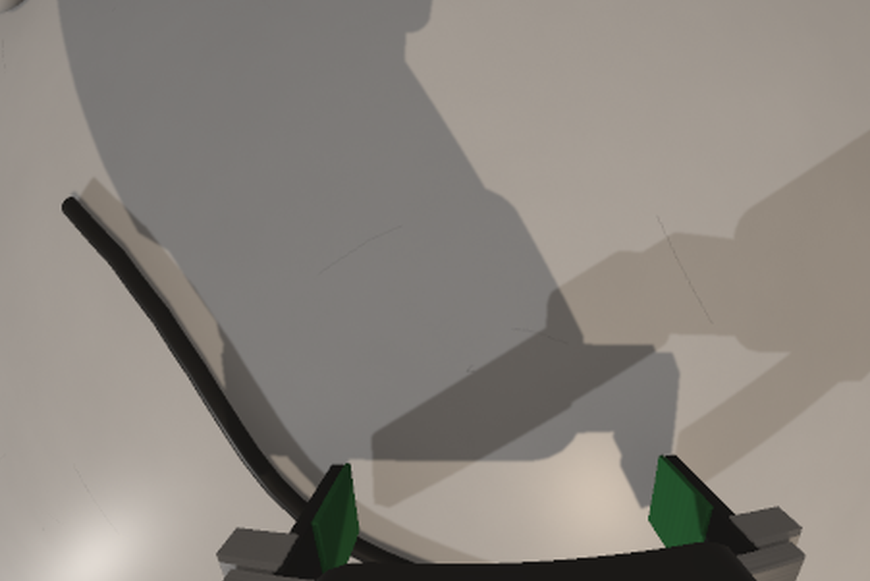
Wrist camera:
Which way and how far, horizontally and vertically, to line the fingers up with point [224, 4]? 8.5 centimeters to the left / 14.5 centimeters up
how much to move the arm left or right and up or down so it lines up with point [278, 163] 5.9 centimeters to the left / 8.7 centimeters up
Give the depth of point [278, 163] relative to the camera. 9.7 centimeters
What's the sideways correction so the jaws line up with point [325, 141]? 4.6 centimeters to the left
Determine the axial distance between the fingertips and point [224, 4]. 1.1 centimeters
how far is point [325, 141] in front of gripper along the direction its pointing 0.8 centimeters
